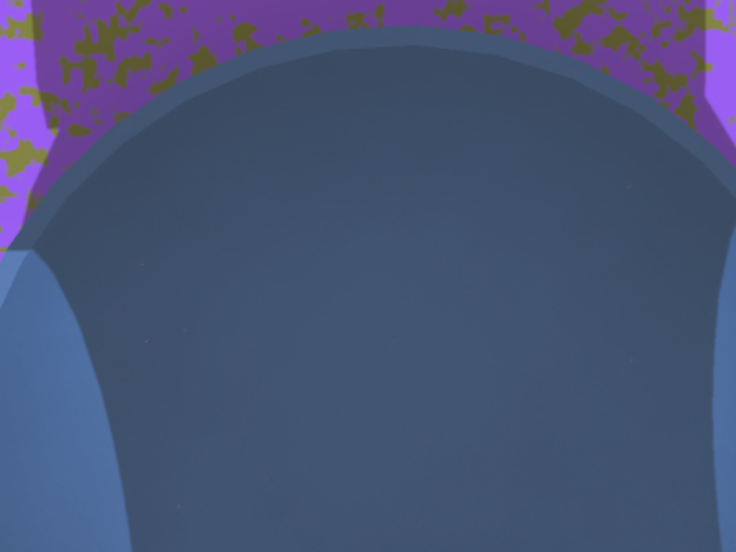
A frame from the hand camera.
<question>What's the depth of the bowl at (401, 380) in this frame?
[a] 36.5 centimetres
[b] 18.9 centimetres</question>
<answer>[b] 18.9 centimetres</answer>
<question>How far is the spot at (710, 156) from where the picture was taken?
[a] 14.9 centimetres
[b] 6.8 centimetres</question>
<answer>[a] 14.9 centimetres</answer>
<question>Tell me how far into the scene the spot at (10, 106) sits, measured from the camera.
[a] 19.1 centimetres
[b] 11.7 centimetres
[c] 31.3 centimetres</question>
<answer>[a] 19.1 centimetres</answer>
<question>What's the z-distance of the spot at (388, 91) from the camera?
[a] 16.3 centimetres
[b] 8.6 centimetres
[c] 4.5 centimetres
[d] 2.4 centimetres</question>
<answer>[a] 16.3 centimetres</answer>
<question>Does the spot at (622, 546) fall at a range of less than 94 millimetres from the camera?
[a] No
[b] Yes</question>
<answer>[a] No</answer>
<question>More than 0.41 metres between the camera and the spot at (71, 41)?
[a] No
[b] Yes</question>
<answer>[a] No</answer>
